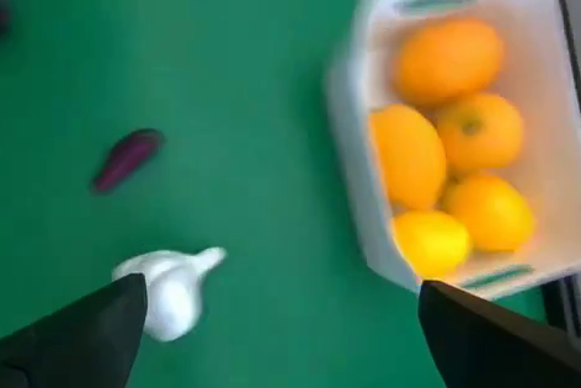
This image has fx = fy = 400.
Question: For reaching the orange-yellow fruit at x=411, y=155, does the orange fruit at x=447, y=65 go up or down in the picture?
1) down 2) up
Answer: 1) down

Question: I'm curious, is the orange-yellow fruit at x=411, y=155 wider than 3 centimetres?
1) No 2) Yes
Answer: 2) Yes

Question: To be horizontally centred in the wrist-camera photo, does the orange fruit at x=447, y=65 need to move right or left?
1) left 2) right
Answer: 1) left

